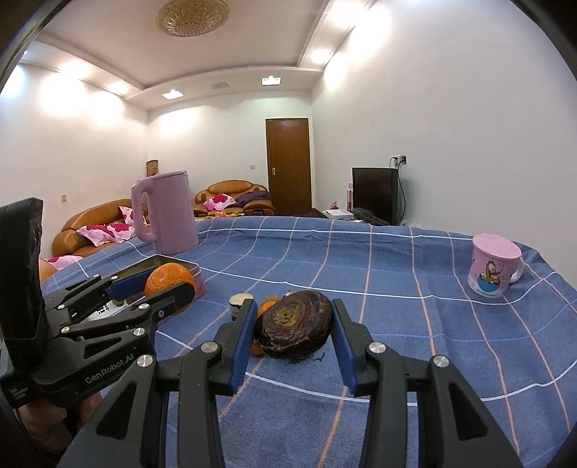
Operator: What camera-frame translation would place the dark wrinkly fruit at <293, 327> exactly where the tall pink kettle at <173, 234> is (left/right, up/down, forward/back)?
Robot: left 31.0 centimetres, up 7.0 centimetres, forward 42.5 centimetres
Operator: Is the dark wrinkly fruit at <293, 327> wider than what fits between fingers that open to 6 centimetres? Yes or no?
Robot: no
